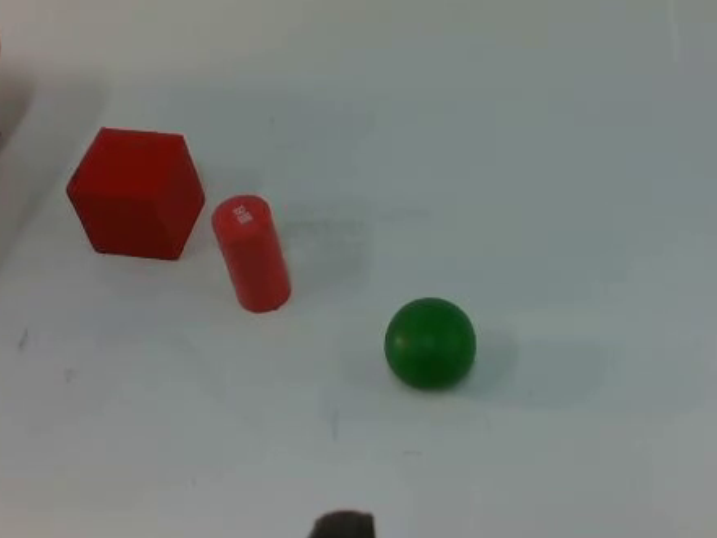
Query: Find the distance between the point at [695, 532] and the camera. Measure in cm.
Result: ~40.9cm
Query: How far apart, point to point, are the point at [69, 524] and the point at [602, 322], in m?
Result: ~0.269m
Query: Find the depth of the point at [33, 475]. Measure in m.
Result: ~0.465m
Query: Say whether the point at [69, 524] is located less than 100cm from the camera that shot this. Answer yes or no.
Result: Yes
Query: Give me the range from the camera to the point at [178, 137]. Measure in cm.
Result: ~54.4cm
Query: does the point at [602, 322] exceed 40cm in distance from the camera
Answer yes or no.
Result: Yes
